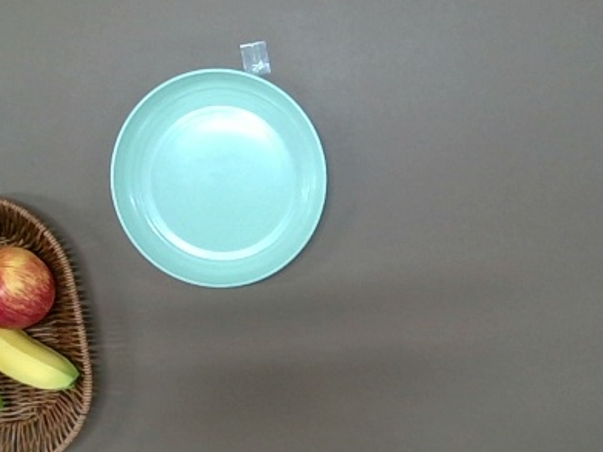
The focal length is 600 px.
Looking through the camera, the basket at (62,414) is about 22 inches away.
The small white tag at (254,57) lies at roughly 22 inches from the camera.
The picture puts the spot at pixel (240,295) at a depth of 23 inches.
